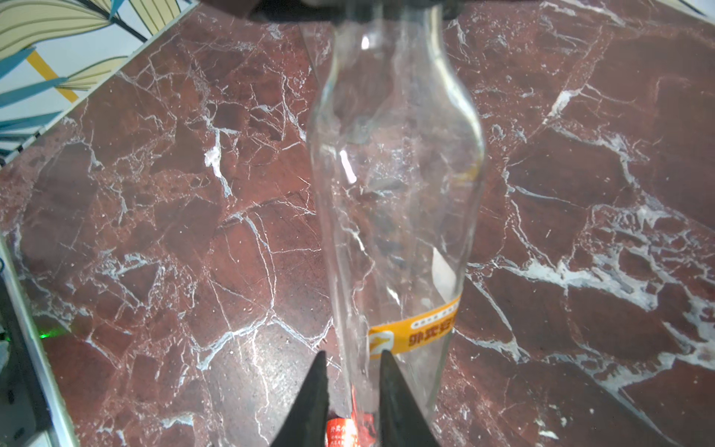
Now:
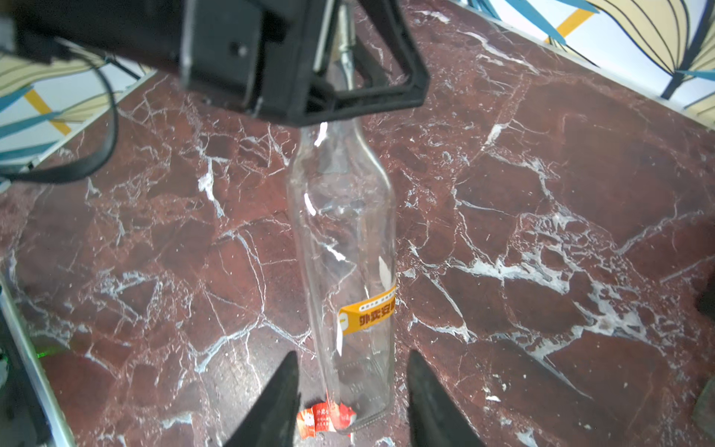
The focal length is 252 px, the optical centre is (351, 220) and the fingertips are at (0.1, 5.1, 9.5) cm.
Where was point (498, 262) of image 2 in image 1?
[561, 264]
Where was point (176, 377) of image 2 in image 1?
[178, 373]
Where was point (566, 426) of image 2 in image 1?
out of view
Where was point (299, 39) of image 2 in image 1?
out of view
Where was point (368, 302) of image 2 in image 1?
[425, 317]
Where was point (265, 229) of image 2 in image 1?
[277, 212]
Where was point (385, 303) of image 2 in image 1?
[446, 317]
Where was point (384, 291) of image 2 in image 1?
[445, 303]
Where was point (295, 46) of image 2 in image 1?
out of view
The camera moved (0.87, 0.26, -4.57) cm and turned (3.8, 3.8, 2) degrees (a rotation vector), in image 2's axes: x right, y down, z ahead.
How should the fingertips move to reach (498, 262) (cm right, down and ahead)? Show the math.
Same point in image 1: (561, 264)
Lens distortion: small
With the camera's turn undone = (561, 264) rotated by (-3.8, -3.8, -2) degrees = (538, 272)
Disparity in x = 538 - 498 = 40 px
Pixels from centre = 538 - 351 = 187 px
Depth = (focal length * move right - pixels from centre * move ahead) / disparity = (252 * 0.87 - 187 * (-4.57)) / 40 = (219.24 - (-854.59)) / 40 = 1073.83 / 40 = 26.8 cm
Right of the camera ~ 15.7 cm
Down from the camera ~ 4.2 cm
Offset = (right, down, depth) - fingertips = (15.7, 4.2, 26.8) - (0.1, 5.1, 9.5) = (15.6, -0.9, 17.3) cm
Between the fingers? no
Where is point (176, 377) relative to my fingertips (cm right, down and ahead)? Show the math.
Same point in image 1: (178, 373)
Lens distortion: small
With the camera's turn undone = (178, 373) rotated by (-3.8, -3.8, -2) degrees = (150, 413)
Disparity in y = 413 - 377 = 36 px
Pixels from centre = 413 - 220 = 193 px
Depth = (focal length * move down - pixels from centre * move ahead) / disparity = (252 * 0.26 - 193 * (-4.57)) / 36 = (65.52 - (-882.01)) / 36 = 947.53 / 36 = 26.3 cm
Right of the camera ~ -18.3 cm
Down from the camera ~ 15.4 cm
Offset = (right, down, depth) - fingertips = (-18.3, 15.4, 26.3) - (0.1, 5.1, 9.5) = (-18.4, 10.3, 16.8) cm
Between the fingers? no
